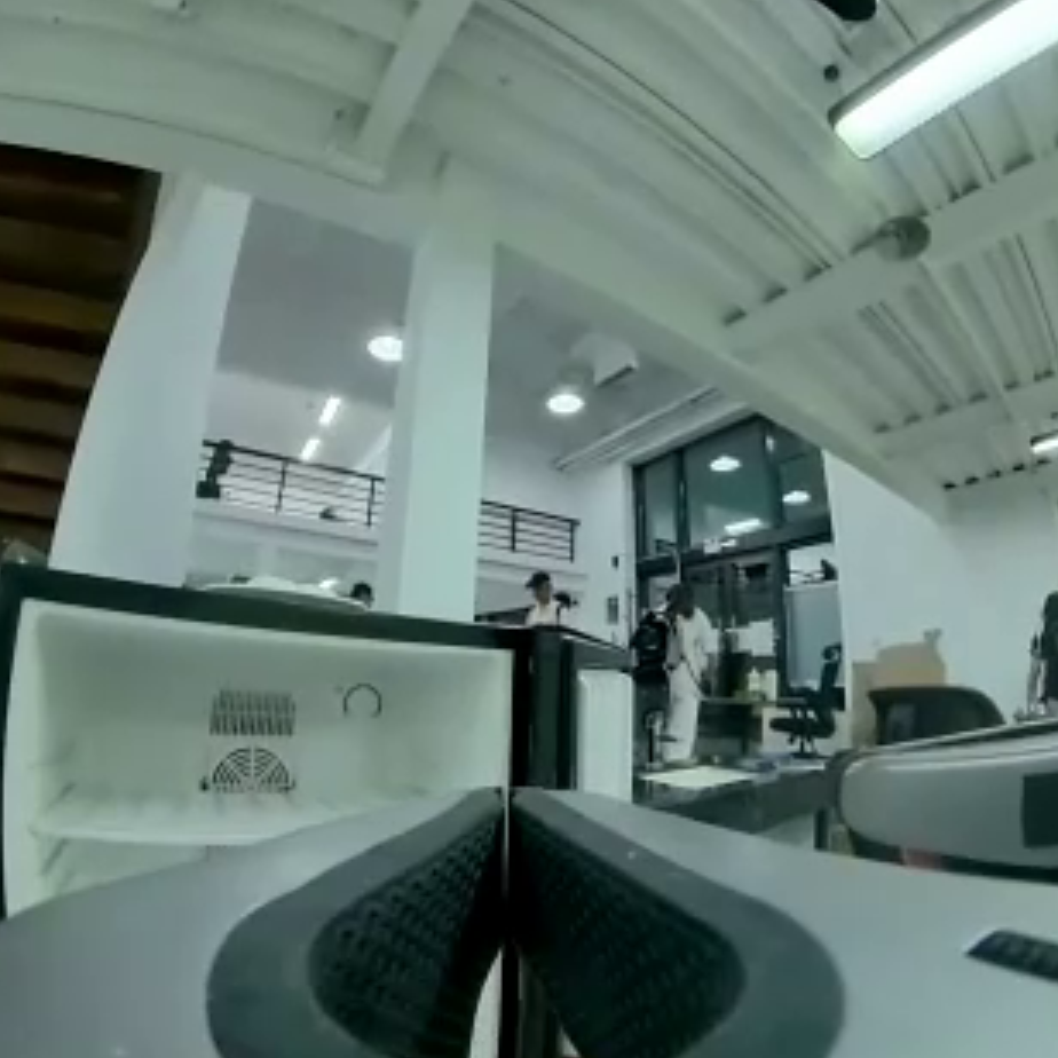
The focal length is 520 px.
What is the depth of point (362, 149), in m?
1.45
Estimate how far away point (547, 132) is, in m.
1.50
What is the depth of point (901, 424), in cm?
306.4
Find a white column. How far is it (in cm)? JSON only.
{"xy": [431, 407], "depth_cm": 143.9}
